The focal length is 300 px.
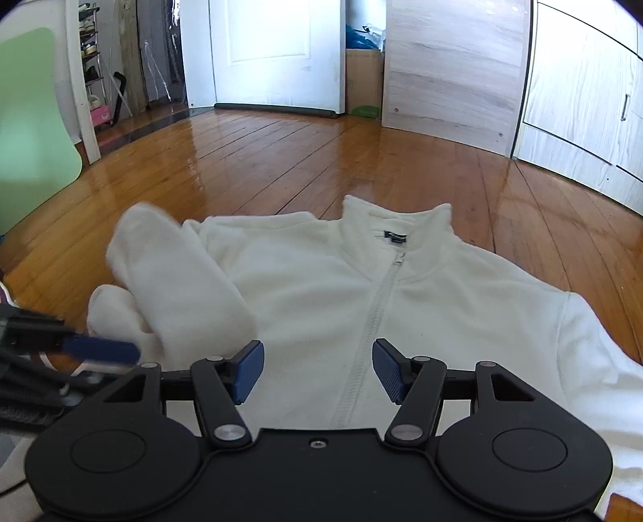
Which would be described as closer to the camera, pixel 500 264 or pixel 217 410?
pixel 217 410

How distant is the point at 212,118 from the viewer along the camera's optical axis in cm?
105.7

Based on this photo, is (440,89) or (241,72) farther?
(241,72)

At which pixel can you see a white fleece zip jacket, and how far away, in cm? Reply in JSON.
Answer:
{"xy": [322, 288], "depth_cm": 28.9}

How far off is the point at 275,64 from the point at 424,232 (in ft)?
3.459

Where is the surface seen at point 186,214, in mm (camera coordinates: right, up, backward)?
(-219, 110, -451)

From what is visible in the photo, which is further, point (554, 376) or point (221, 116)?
point (221, 116)

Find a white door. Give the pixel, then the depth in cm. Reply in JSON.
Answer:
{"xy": [273, 56], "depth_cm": 94.0}

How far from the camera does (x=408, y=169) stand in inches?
22.99

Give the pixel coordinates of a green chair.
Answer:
[32, 120]

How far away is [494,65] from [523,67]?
0.099m

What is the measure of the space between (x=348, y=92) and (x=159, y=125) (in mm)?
869

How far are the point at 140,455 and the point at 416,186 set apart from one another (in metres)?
0.566

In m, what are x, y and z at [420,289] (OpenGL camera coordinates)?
(0.102, -0.009, -0.292)

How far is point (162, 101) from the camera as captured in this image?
1742 millimetres

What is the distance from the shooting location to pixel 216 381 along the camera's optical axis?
0.079m

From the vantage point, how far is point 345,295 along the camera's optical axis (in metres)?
0.283

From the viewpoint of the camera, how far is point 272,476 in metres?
0.046

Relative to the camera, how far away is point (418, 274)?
1.001 ft

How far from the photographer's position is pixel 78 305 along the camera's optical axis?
0.298 metres
